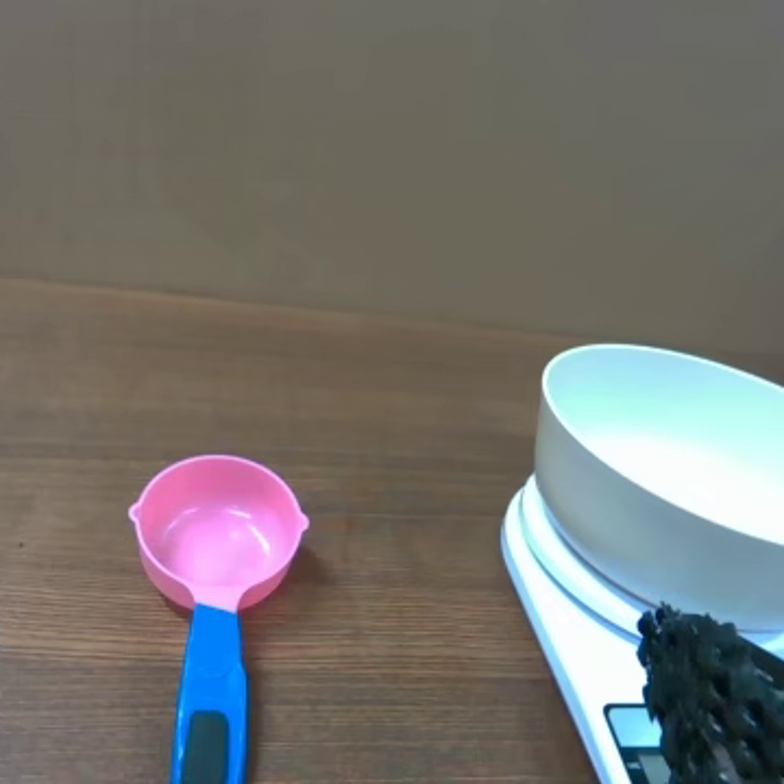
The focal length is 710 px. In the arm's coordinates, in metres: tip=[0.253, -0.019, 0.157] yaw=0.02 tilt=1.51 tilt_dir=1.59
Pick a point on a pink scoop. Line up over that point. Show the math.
Pink scoop: pixel (218, 519)
Going straight down, the gripper lands: below the picture
Gap right in the picture ≈ -0.038 m
Gap up in the picture ≈ 0.215 m
Picture right, in the arm's axes = (cos(yaw), sin(yaw)) = (cos(0.02), sin(0.02)) = (1.000, 0.020)
Picture up, in the arm's axes = (-sin(yaw), cos(yaw)) = (-0.020, 1.000)
Move = gap right × picture right + gap up × picture up = -0.038 × (1.000, 0.020) + 0.215 × (-0.020, 1.000) = (-0.042, 0.214) m
New position = tip + move = (0.253, -0.019) + (-0.042, 0.214) = (0.211, 0.195) m
Distance to move = √((-0.042)² + 0.214²) = 0.218 m
Already lined up (within 0.02 m)? 0.218 ≥ 0.02, so no
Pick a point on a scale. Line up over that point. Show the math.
Scale: pixel (582, 610)
Going straight down, the gripper lands: below the picture
Gap right in the picture ≈ 0.130 m
Gap up in the picture ≈ 0.158 m
Picture right, in the arm's axes = (cos(yaw), sin(yaw)) = (cos(0.02), sin(0.02)) = (1.000, 0.020)
Picture up, in the arm's axes = (-sin(yaw), cos(yaw)) = (-0.020, 1.000)
Move = gap right × picture right + gap up × picture up = 0.130 × (1.000, 0.020) + 0.158 × (-0.020, 1.000) = (0.127, 0.161) m
New position = tip + move = (0.253, -0.019) + (0.127, 0.161) = (0.380, 0.142) m
Distance to move = √(0.127² + 0.161²) = 0.205 m
Already lined up (within 0.02 m)? 0.205 ≥ 0.02, so no
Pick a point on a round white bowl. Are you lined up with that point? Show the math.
Round white bowl: pixel (728, 497)
Going straight down, the gripper lands: below the picture
Gap right in the picture ≈ 0.231 m
Gap up in the picture ≈ 0.236 m
Picture right, in the arm's axes = (cos(yaw), sin(yaw)) = (cos(0.02), sin(0.02)) = (1.000, 0.020)
Picture up, in the arm's axes = (-sin(yaw), cos(yaw)) = (-0.020, 1.000)
Move = gap right × picture right + gap up × picture up = 0.231 × (1.000, 0.020) + 0.236 × (-0.020, 1.000) = (0.226, 0.241) m
New position = tip + move = (0.253, -0.019) + (0.226, 0.241) = (0.479, 0.222) m
Distance to move = √(0.226² + 0.241²) = 0.330 m
Lined up (within 0.02 m)? 0.330 ≥ 0.02, so no
